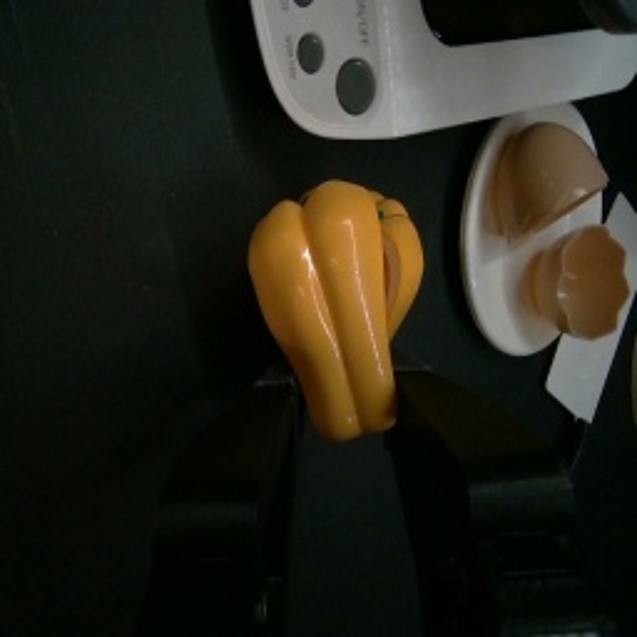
Q: Say the depth of pixel 260,521. Use millimetres.
A: 70
Q: Which is closest to the camera between the squash near 337,299 and pixel 153,103?
A: squash near 337,299
Q: How much distance separates the camera from pixel 573,598, in millimetres?
A: 63
